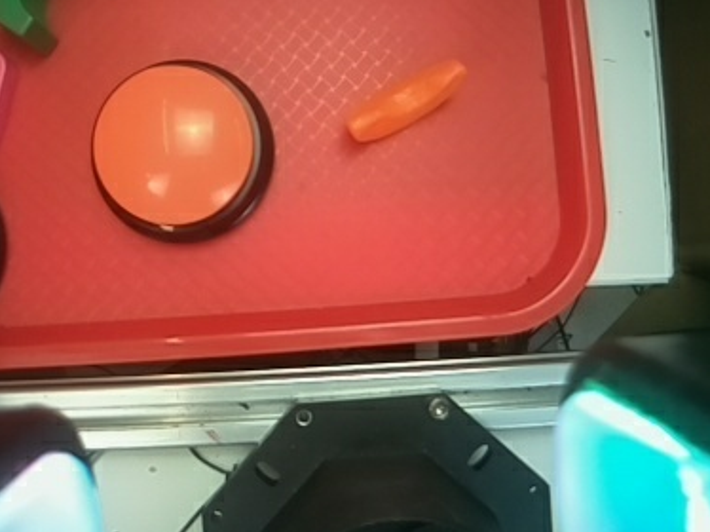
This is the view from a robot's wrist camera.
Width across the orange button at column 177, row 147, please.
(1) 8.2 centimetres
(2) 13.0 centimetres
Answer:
1
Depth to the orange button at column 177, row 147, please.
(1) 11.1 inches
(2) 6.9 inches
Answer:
1
